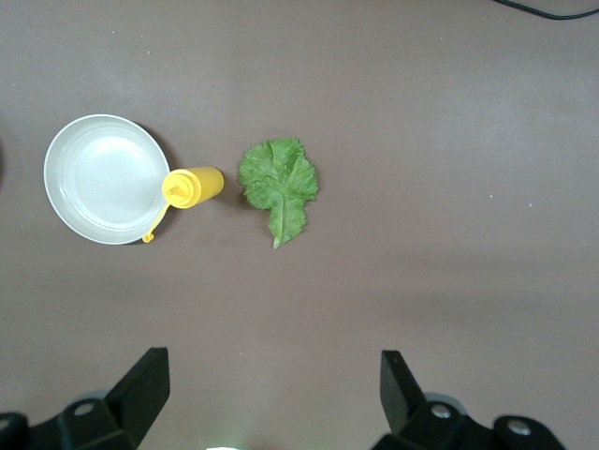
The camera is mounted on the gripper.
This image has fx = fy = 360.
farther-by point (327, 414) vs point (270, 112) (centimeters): 9.6
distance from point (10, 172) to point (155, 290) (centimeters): 29.8
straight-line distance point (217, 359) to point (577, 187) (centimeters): 65.1
